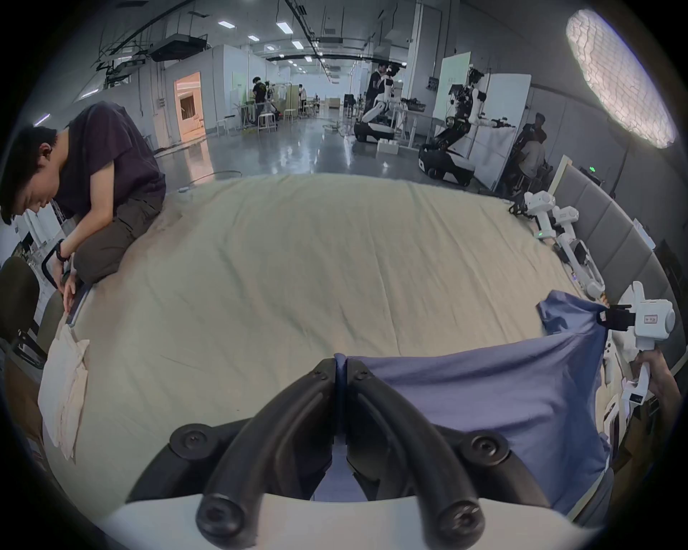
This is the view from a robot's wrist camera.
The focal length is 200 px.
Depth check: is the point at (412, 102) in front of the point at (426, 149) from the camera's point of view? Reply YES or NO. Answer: NO
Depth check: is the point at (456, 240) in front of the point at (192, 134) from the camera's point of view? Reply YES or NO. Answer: YES
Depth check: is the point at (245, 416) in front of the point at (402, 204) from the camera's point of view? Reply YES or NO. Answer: YES
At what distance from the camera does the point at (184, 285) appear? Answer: 299 millimeters
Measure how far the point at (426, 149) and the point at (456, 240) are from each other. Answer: 2263 millimeters
